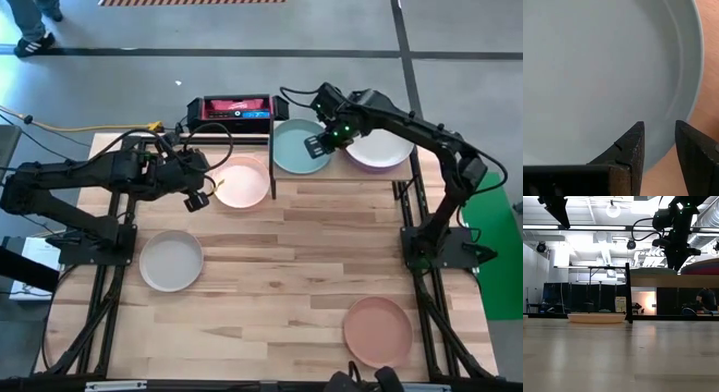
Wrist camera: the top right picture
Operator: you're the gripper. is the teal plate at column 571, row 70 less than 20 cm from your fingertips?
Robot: yep
